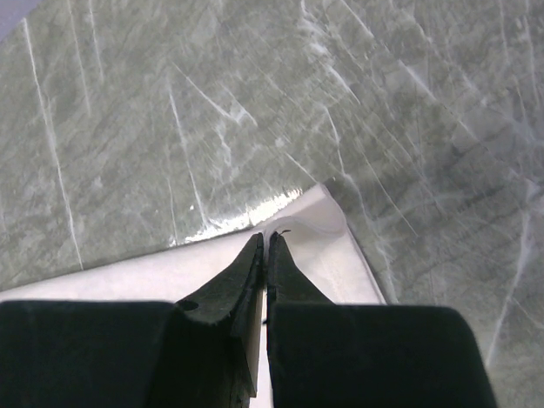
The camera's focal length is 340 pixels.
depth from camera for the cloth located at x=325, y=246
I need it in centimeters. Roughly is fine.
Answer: The cloth located at x=325, y=246 sits about 19 cm away.
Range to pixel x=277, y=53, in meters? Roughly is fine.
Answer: Estimated at 0.19 m.
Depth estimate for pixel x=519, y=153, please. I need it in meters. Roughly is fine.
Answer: It's 0.15 m away.
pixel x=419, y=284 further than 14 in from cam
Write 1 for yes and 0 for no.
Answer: 0
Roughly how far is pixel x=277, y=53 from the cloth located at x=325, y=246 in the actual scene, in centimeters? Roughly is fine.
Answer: roughly 11 cm
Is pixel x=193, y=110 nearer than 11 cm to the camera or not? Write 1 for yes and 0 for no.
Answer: 0
